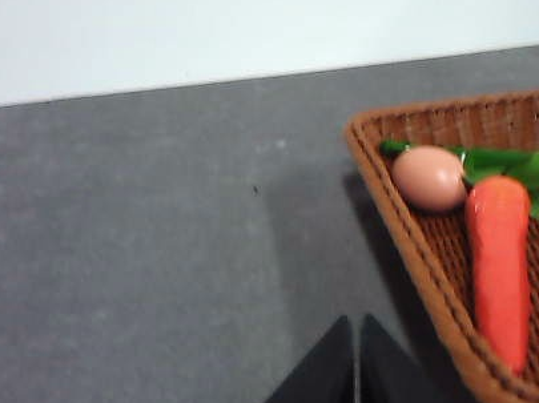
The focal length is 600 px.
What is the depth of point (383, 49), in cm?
75.8
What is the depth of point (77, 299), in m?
0.38
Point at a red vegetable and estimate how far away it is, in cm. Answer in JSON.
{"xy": [499, 202], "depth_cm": 35.5}
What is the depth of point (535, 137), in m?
0.49
